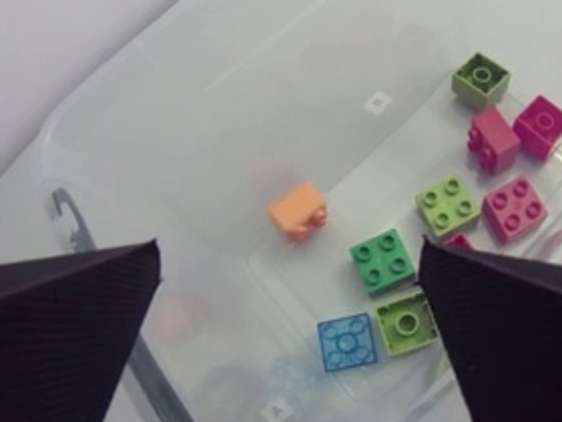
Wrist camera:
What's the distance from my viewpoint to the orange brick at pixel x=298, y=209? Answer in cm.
28.3 centimetres
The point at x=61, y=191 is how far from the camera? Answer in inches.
6.6 inches
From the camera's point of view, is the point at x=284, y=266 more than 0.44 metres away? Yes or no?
no
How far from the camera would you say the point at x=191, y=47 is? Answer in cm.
18.8 centimetres
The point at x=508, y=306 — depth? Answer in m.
0.073 metres
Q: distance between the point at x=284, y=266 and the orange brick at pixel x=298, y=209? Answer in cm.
4.9 centimetres
